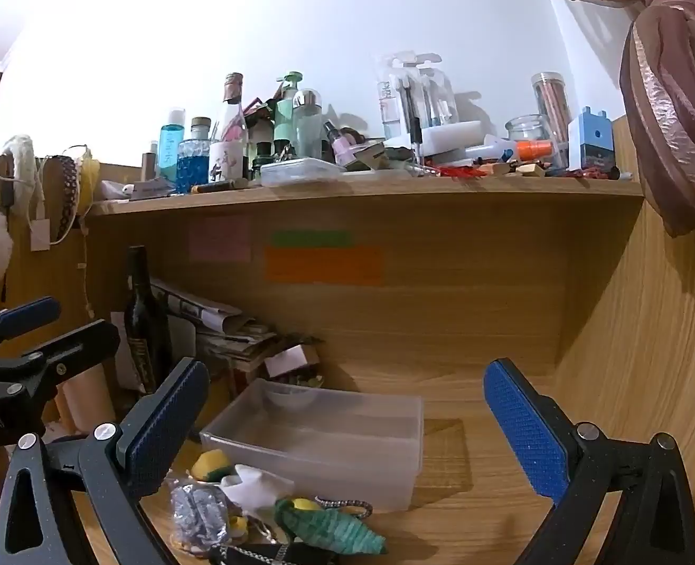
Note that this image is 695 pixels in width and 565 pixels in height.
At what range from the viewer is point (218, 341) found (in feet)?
1.567

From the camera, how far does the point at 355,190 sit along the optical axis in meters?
0.295

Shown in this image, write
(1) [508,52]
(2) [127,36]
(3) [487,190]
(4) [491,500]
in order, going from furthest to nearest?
1. (2) [127,36]
2. (1) [508,52]
3. (4) [491,500]
4. (3) [487,190]

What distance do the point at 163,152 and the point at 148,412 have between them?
509mm

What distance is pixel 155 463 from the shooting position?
2.58 inches

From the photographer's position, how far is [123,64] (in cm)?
58.9

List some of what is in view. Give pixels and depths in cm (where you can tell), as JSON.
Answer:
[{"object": "white cloth", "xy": [257, 487], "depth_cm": 26.0}, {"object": "curtain", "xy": [687, 133]}, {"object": "clear plastic bin", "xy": [411, 471]}, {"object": "yellow sponge", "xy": [210, 464], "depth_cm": 29.6}, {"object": "wooden side panel", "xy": [672, 344]}, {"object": "bag", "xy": [197, 508], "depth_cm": 25.1}]

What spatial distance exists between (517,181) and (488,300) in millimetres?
270

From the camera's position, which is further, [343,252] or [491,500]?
[343,252]

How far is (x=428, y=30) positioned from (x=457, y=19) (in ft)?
0.207

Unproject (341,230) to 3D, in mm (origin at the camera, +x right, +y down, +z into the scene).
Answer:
(-9, -84, 524)

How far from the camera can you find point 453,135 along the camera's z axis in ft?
1.060

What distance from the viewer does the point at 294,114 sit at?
406 millimetres

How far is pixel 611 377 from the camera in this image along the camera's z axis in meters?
0.287

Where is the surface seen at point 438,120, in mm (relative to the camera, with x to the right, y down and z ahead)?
(135, -237, 426)

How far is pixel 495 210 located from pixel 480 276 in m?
0.107

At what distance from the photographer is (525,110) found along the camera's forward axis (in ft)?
1.416

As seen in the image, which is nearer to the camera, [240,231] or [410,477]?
[410,477]
